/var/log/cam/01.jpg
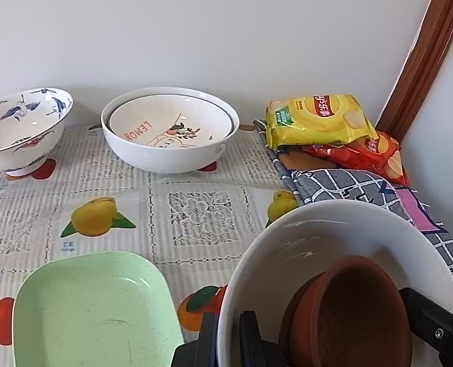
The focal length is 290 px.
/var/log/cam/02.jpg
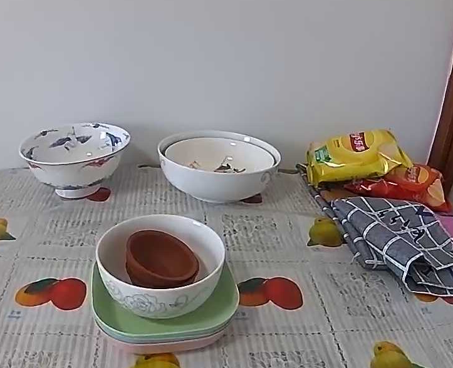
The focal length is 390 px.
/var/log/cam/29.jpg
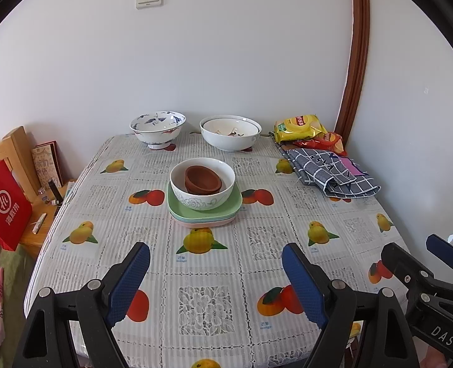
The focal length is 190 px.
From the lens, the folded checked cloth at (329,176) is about 0.43 m away.
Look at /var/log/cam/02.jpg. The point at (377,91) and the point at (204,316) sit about 0.63 m from each other.
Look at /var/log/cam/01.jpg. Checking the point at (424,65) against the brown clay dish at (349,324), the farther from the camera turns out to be the point at (424,65).
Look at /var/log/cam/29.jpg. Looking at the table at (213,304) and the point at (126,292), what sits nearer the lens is the point at (126,292).
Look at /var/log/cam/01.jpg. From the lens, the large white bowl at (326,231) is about 0.12 m away.
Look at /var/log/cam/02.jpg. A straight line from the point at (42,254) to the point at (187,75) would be 0.40 m long.
